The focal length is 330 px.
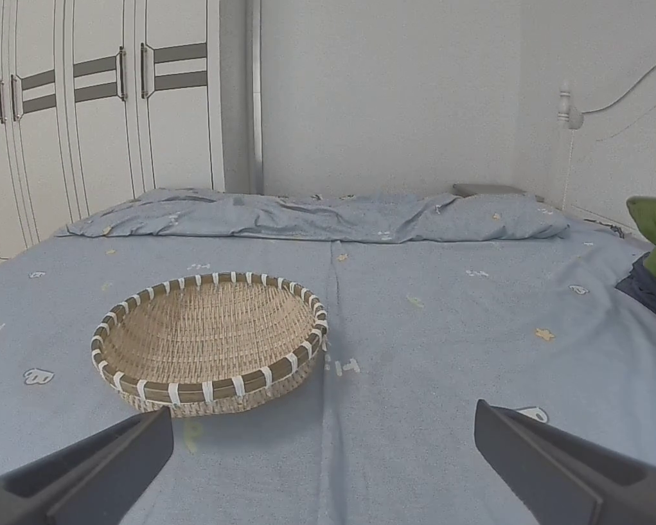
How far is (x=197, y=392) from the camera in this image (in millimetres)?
249

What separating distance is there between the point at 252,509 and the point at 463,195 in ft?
5.77

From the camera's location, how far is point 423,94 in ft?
5.65

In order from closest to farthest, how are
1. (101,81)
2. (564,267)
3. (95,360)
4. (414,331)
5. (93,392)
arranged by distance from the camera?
(95,360) < (93,392) < (414,331) < (564,267) < (101,81)

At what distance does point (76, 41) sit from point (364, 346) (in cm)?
178.0

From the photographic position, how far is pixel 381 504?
0.799ft

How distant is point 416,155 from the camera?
6.069ft

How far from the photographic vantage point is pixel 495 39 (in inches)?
62.53

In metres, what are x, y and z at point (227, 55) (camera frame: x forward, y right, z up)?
(1.310, -0.454, 0.933)

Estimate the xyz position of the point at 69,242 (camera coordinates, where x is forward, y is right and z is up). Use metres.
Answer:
(0.856, -0.788, 0.054)

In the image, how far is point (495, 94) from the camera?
5.622 ft

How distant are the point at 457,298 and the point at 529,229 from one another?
53.2 cm

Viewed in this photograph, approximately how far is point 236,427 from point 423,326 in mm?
314

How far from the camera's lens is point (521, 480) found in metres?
0.07

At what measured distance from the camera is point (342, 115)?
176.9 centimetres

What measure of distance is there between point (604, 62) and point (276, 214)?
1.42m

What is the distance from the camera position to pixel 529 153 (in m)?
1.66

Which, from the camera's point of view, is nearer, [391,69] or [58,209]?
[58,209]

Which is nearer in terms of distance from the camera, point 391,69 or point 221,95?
point 221,95

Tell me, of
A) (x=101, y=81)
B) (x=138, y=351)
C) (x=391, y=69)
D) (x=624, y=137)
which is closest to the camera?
(x=138, y=351)

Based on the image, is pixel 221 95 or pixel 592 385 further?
pixel 221 95

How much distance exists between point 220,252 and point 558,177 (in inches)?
59.21

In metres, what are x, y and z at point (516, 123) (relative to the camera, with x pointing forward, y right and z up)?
(1.771, 1.155, 0.843)
